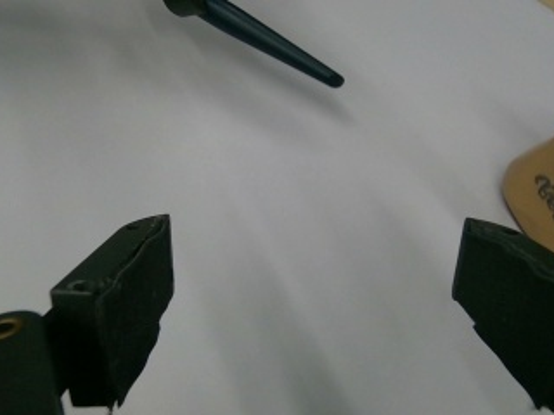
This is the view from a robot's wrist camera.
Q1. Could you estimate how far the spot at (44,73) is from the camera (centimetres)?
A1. 27.4cm

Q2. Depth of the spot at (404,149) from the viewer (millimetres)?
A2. 242mm

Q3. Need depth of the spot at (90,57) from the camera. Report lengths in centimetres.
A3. 28.4cm

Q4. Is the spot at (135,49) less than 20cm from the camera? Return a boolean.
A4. false

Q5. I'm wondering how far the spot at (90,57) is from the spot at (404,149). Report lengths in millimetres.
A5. 240mm

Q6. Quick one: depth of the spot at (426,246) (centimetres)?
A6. 20.6cm

